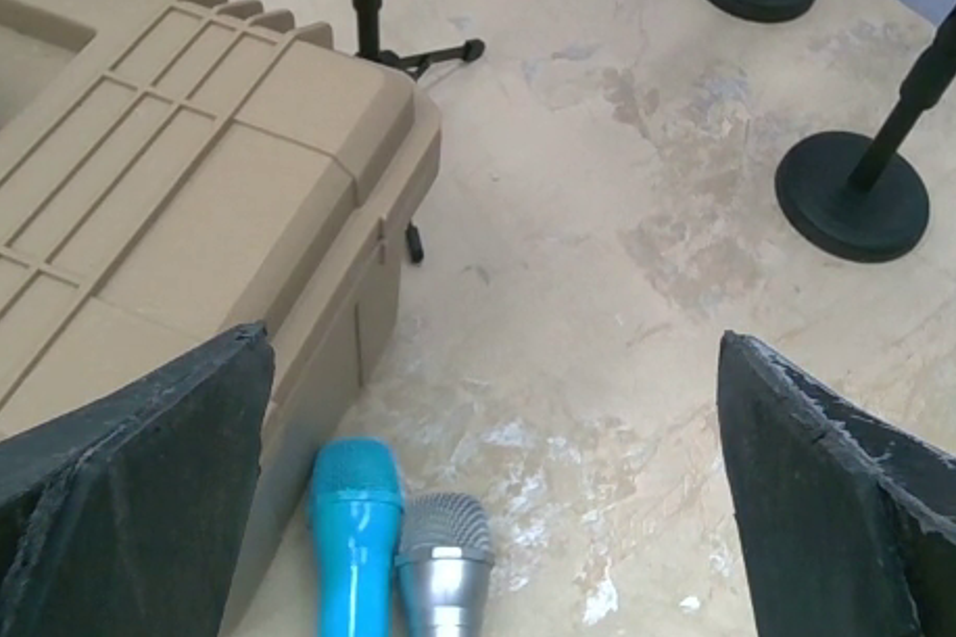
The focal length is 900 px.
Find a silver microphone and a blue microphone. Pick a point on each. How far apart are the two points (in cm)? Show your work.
Silver microphone: pixel (441, 560), depth ~ 42.4 cm
Blue microphone: pixel (355, 485), depth ~ 43.9 cm
Offset across the image ~ 5.4 cm
Depth offset = 43.9 - 42.4 = 1.5 cm
Distance = sqrt(offset across the image**2 + depth offset**2) = sqrt(5.4**2 + 1.5**2) = 5.6 cm
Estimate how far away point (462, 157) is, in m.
0.630
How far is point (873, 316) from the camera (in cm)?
59.1
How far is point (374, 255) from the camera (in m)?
0.374
